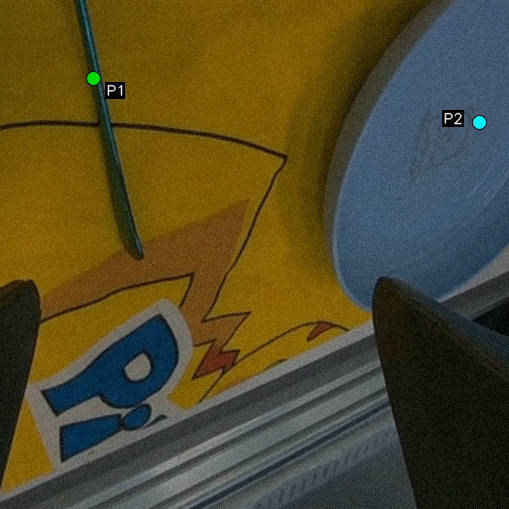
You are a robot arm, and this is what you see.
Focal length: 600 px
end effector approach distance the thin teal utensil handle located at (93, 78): 0.08 m
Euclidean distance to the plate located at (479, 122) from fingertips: 0.24 m
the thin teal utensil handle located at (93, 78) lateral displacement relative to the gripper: Left by 0.04 m
